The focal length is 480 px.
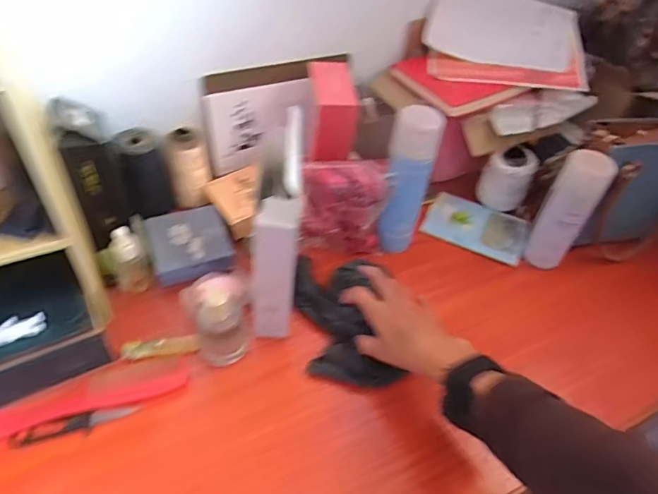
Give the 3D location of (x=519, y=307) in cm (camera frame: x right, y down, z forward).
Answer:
(29.0, 9.2, 73.6)

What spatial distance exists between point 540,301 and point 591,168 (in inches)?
9.31

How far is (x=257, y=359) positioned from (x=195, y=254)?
0.154 meters

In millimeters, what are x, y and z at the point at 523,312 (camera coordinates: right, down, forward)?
(296, 100, 736)

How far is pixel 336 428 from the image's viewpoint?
0.498 metres

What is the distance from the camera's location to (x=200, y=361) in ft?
1.734

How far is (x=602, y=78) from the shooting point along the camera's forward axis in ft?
2.368

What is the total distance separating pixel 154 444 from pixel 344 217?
1.066ft

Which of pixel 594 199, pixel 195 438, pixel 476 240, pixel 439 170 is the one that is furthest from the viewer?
pixel 439 170

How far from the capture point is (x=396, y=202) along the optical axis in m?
0.598

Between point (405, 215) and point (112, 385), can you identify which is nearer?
point (112, 385)

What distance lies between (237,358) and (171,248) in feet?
0.532

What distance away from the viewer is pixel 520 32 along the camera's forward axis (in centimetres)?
78.8

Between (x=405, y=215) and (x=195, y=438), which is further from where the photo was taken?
(x=405, y=215)

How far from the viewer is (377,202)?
59.1 cm

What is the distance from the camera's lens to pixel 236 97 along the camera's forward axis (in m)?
0.655

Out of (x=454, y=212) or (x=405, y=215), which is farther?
(x=454, y=212)

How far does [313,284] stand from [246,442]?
0.654 feet

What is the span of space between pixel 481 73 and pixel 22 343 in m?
0.658

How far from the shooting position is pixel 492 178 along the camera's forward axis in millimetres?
712

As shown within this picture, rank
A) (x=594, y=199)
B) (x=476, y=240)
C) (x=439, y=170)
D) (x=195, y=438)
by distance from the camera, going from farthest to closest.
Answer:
(x=439, y=170)
(x=476, y=240)
(x=594, y=199)
(x=195, y=438)

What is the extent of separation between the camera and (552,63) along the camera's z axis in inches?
29.84

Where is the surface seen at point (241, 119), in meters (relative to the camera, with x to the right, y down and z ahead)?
(-0.123, -0.179, 0.678)
